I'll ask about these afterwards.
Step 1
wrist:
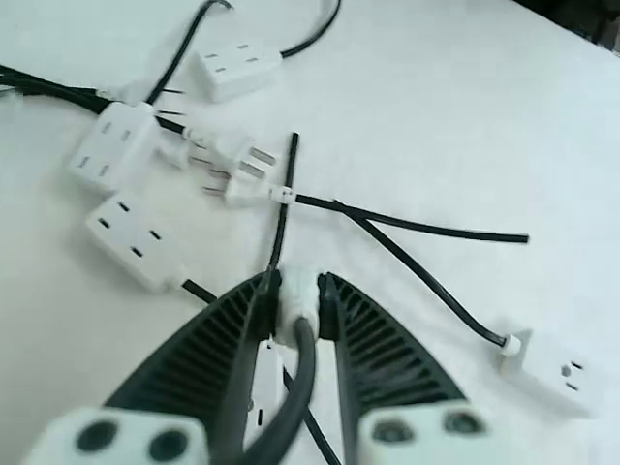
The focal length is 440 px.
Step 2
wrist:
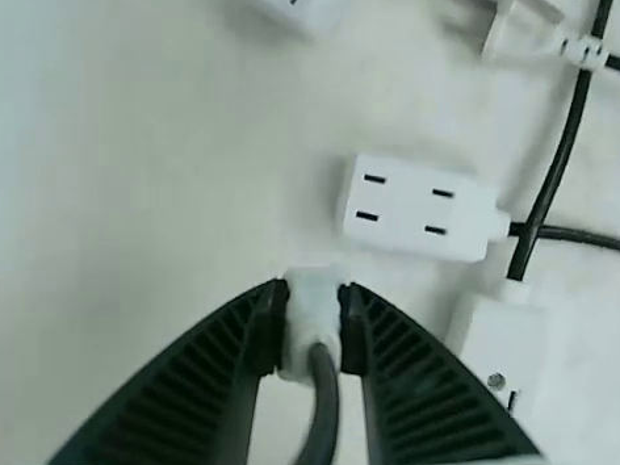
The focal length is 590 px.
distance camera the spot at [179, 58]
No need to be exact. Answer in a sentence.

The depth is 21 centimetres.

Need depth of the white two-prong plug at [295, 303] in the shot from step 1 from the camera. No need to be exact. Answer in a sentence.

It's 12 centimetres away.

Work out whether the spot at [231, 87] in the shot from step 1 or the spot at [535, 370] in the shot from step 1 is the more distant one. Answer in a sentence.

The spot at [231, 87] in the shot from step 1 is further away.

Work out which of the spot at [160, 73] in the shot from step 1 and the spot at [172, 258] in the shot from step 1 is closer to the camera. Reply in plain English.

The spot at [172, 258] in the shot from step 1, it seems.

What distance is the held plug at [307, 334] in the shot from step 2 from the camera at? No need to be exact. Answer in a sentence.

I'd say 12 centimetres.

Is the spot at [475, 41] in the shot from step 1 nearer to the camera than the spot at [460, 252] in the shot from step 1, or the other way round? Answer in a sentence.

The spot at [460, 252] in the shot from step 1 is nearer the lens.

